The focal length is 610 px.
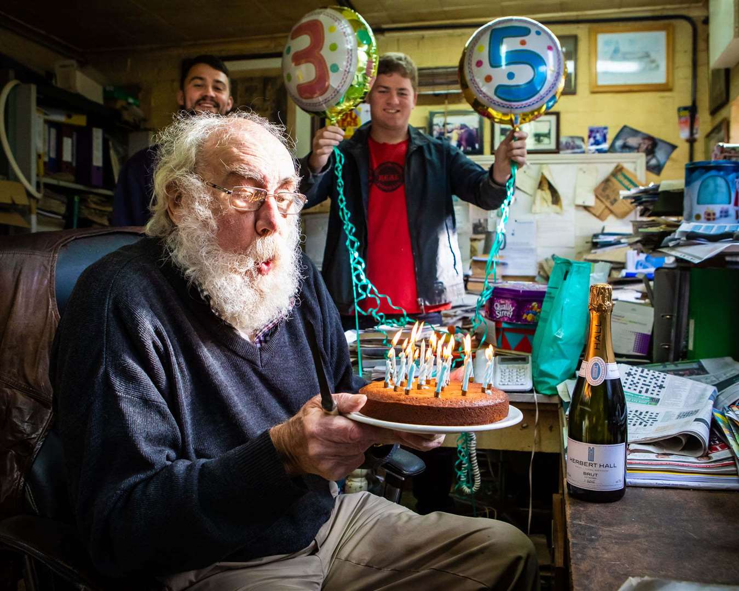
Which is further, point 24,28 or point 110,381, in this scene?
point 24,28

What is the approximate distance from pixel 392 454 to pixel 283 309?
43 cm

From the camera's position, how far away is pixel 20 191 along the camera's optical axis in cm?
392

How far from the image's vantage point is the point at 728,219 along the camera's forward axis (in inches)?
66.0

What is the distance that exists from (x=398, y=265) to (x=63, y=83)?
3.55 metres

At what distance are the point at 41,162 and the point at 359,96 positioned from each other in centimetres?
290

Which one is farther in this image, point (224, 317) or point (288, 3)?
point (288, 3)

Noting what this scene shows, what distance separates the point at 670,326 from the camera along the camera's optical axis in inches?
71.4

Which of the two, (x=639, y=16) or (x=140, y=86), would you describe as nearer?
(x=639, y=16)

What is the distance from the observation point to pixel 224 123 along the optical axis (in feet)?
4.49

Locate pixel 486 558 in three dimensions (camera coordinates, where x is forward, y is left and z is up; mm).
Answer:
(1225, -233, -525)

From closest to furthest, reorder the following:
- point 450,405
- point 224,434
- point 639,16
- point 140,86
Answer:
point 450,405
point 224,434
point 639,16
point 140,86

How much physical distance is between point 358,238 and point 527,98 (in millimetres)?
923

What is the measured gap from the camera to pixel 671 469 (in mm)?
1131

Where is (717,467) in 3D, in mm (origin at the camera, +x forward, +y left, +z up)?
(1130, -640, -315)

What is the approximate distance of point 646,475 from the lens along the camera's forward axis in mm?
1115

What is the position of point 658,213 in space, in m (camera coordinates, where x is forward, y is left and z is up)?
(2.10, -0.99, 0.28)

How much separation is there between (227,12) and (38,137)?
1.63 metres

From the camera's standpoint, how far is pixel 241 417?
3.89 feet

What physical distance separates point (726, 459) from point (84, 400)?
1.16 meters

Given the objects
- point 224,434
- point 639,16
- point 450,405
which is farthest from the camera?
point 639,16

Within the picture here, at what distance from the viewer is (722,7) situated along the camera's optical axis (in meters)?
3.61

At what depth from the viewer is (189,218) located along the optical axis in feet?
4.32
